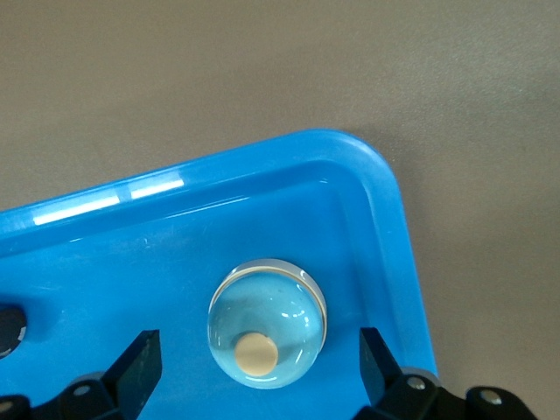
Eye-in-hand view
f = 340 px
left/right + up/down from the gripper's centerline to the bell located at <267, 323>
Report lengths in cm. Roughly is fine. Answer in a sentence. -> Aiming the tool tip at the bell located at <267, 323> without moving forward requires 0 cm right and 1 cm up.
